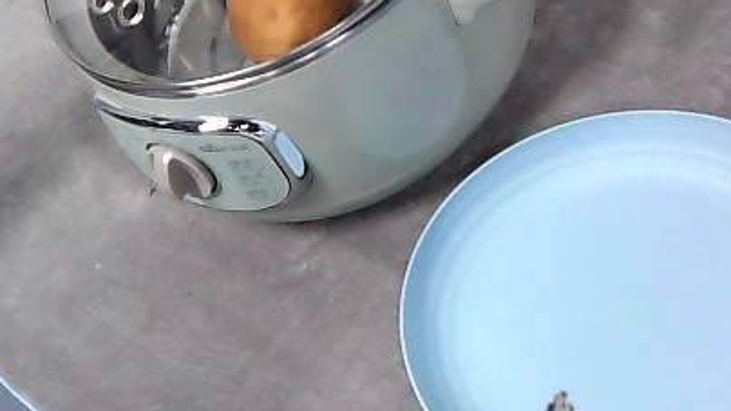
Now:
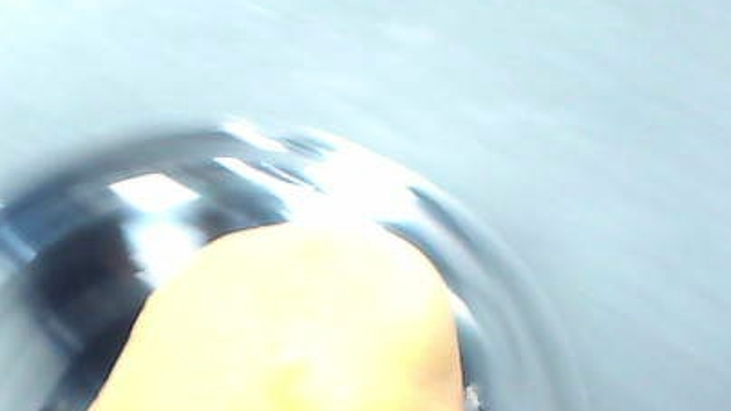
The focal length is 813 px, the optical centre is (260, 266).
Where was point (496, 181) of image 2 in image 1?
out of view
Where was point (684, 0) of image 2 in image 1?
out of view
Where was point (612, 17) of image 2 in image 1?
out of view
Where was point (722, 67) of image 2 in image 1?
out of view
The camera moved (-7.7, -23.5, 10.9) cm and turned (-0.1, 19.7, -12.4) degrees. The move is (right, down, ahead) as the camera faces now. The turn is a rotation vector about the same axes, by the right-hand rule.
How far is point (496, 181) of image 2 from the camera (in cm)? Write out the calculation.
In image 1: out of view, so can't triangulate
Depth ≈ 47.7 cm
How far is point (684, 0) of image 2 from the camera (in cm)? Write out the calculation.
In image 1: out of view, so can't triangulate
Depth ≈ 54.4 cm
